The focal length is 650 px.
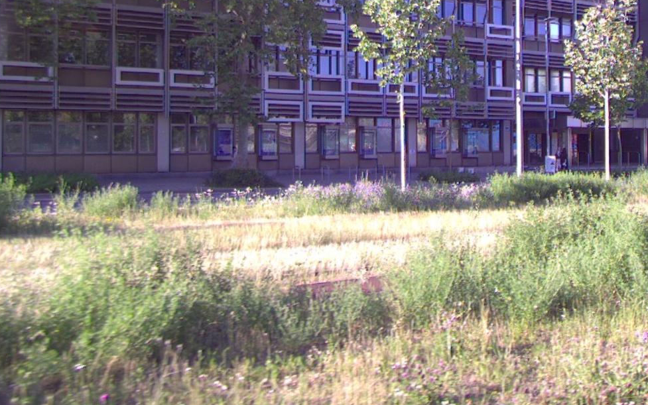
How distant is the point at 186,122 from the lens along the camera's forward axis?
35849mm

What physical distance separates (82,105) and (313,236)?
2798 centimetres

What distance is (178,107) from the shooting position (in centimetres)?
3557

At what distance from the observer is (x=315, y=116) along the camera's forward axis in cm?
3853

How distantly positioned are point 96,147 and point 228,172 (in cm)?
835

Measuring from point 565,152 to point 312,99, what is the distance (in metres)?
18.1

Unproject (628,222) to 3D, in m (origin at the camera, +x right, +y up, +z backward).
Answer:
(3.11, -0.21, -6.43)

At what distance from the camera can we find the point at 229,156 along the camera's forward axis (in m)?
36.7

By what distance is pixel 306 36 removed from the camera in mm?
36654

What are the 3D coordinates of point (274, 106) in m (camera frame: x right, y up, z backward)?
(-2.72, 5.10, -36.37)

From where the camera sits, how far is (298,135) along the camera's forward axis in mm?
38035

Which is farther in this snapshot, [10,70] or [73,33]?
[10,70]

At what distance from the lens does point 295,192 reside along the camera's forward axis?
15.7 meters

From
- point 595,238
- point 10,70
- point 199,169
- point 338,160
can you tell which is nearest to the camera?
point 595,238

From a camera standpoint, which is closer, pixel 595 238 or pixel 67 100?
pixel 595 238

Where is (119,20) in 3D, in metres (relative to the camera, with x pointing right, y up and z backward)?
(-10.03, 8.70, -33.03)

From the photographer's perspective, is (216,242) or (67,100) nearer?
(216,242)

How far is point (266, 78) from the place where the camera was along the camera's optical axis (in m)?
37.1

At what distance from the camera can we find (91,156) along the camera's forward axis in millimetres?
34078

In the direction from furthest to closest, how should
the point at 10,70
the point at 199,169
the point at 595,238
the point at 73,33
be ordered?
the point at 199,169 → the point at 10,70 → the point at 73,33 → the point at 595,238

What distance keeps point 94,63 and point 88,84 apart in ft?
5.05

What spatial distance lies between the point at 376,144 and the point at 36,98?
18455 mm

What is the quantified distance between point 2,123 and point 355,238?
2852cm
